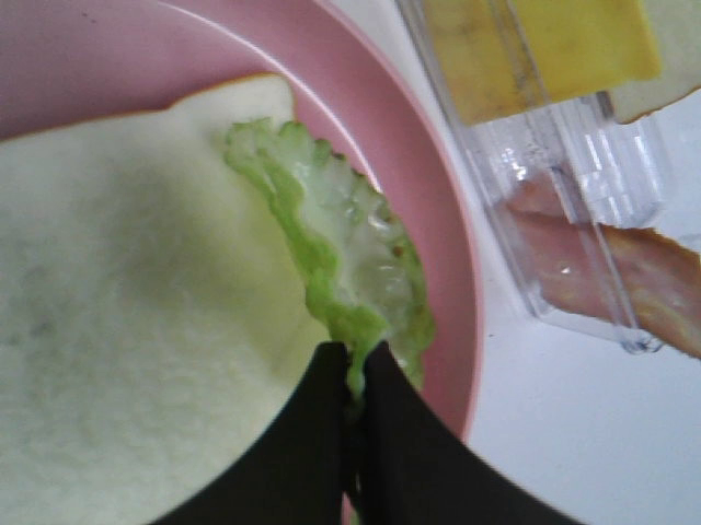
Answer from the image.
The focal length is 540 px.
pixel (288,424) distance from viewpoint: 8.3 cm
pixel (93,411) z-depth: 12.8 cm
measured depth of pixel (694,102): 30.8 cm
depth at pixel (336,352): 10.9 cm
